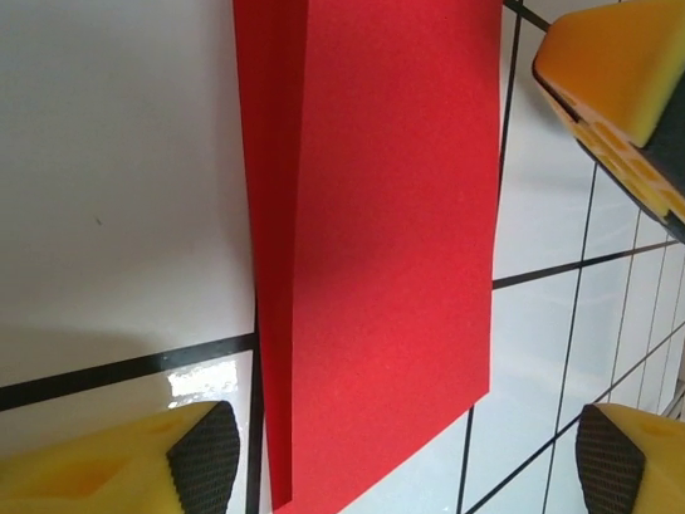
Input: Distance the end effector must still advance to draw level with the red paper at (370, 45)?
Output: 6.0 cm.
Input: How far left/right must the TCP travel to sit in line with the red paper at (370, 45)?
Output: Left 0.9 cm.
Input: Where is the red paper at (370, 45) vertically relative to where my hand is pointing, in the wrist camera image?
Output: Up 6.2 cm.
